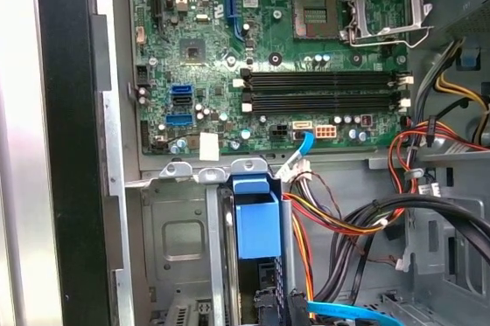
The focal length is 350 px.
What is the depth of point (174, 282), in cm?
32.0
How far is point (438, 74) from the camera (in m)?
0.310
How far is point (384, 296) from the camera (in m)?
0.332
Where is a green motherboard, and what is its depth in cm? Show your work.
Location: (211, 29)
Opposite edges: (135, 61), (406, 61)
Apparent size = 406 − 135 = 271 px
Actual size ≈ 24.7 cm
Depth = focal length × actual size / apparent size = 350 × 24.7 / 271 = 31.9 cm
